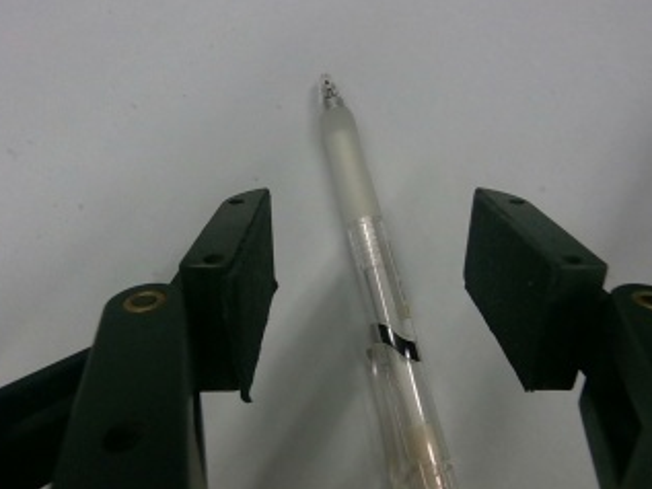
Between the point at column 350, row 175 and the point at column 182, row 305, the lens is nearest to the point at column 182, row 305.
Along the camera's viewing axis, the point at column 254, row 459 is 4.7 in out.
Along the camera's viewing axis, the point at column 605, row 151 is 6.2 in out.
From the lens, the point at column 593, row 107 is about 6.5 in away.
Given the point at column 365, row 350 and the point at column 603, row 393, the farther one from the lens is the point at column 365, row 350.
